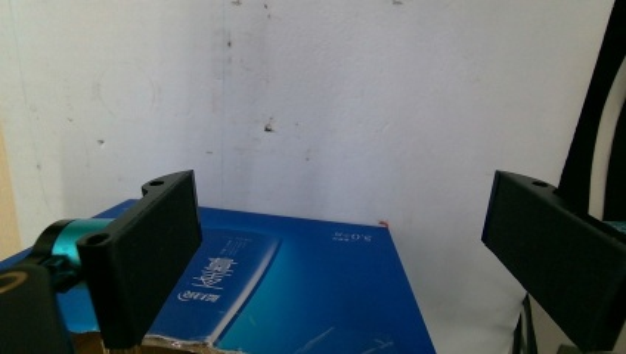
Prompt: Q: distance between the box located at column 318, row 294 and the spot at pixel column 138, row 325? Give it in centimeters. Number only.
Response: 12.9

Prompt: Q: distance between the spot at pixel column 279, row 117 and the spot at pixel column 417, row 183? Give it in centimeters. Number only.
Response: 13.4

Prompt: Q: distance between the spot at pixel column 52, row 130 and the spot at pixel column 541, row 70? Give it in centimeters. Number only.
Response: 42.4

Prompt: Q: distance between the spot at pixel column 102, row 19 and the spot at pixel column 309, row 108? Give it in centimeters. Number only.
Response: 18.5

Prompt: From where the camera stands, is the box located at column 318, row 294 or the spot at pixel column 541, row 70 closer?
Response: box located at column 318, row 294

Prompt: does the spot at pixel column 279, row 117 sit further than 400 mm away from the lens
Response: no

